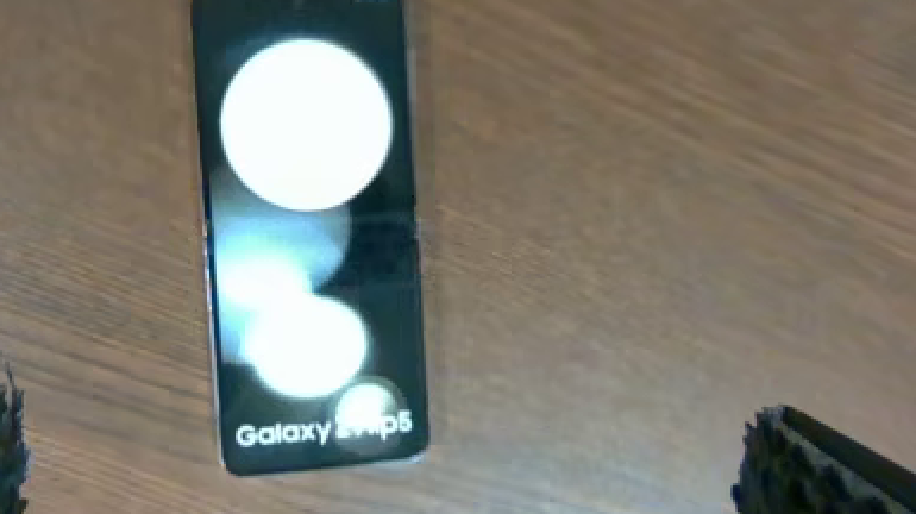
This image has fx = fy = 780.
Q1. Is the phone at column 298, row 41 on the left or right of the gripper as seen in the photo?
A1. Left

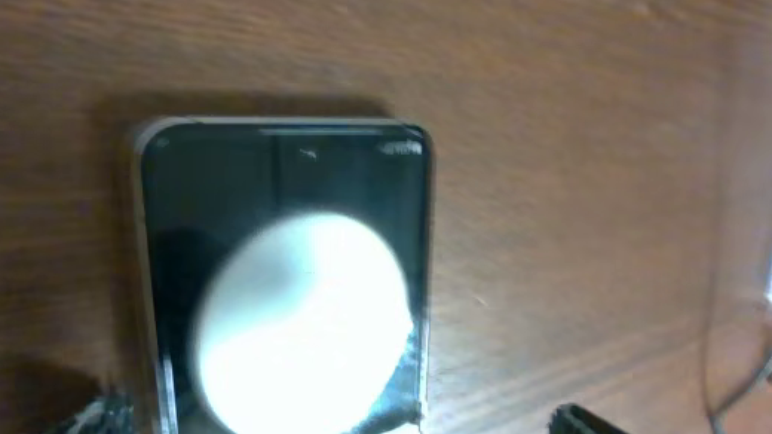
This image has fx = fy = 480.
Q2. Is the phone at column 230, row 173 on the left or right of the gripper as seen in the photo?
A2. Left

